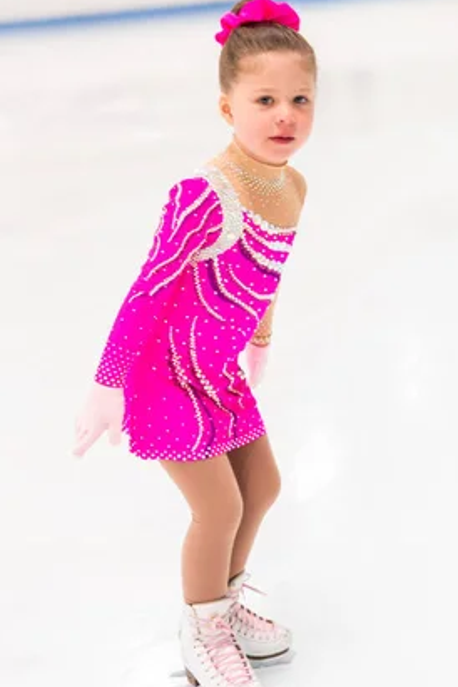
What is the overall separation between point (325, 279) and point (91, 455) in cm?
117

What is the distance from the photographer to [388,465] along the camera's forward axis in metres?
2.20

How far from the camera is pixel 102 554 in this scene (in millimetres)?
1950

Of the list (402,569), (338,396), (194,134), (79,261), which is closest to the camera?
(402,569)

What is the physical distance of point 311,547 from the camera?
6.31 ft

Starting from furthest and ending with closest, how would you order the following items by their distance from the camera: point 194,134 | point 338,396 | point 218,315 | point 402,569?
point 194,134, point 338,396, point 402,569, point 218,315

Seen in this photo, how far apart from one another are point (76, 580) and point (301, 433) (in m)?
0.64

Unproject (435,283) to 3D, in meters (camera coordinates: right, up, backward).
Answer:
(0.52, 0.15, -3.22)

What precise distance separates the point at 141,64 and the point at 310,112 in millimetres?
7871

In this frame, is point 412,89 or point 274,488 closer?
point 274,488

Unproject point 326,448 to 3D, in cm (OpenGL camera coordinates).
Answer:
(18, -19, -229)

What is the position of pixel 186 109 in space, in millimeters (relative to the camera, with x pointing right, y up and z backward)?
(-222, 1220, -6600)

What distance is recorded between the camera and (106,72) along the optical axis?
348 inches

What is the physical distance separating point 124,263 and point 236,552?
6.98 ft

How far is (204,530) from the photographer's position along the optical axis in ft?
4.95

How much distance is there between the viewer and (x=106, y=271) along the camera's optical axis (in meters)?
3.59

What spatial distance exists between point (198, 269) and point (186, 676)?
0.53 meters

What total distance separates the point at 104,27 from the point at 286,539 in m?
11.4

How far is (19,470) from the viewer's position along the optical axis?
2.33 m

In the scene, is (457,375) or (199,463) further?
(457,375)

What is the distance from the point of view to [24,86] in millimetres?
8541

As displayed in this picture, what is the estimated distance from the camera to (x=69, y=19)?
13721 millimetres

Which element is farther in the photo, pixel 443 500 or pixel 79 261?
pixel 79 261
